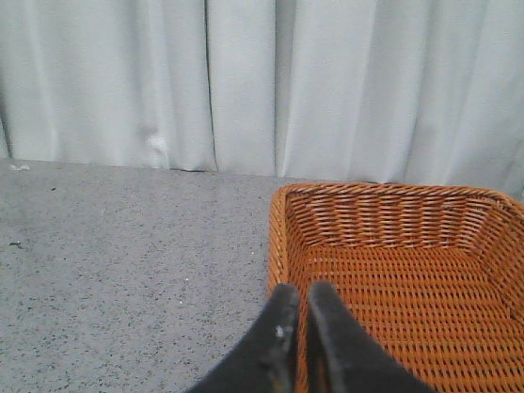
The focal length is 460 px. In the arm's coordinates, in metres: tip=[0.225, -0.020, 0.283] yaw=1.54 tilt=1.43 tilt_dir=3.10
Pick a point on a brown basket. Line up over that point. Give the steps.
Brown basket: pixel (395, 191)
Where the gripper would land: (300, 338)
Gap right in the picture: about 0.112 m
Gap up in the picture: about 0.332 m
Picture right, in the arm's axes = (cos(yaw), sin(yaw)) = (cos(1.54), sin(1.54)) = (0.031, 1.000)
Picture up, in the arm's axes = (-sin(yaw), cos(yaw)) = (-1.000, 0.031)
Move = gap right * picture right + gap up * picture up = 0.112 * (0.031, 1.000) + 0.332 * (-1.000, 0.031) = (-0.329, 0.122) m
New position = tip + move = (0.225, -0.020) + (-0.329, 0.122) = (-0.104, 0.102) m
Distance to move = sqrt((-0.329)^2 + 0.122^2) = 0.351 m
Lined up before the move (within 0.02 m)? 0.351 >= 0.02, so no
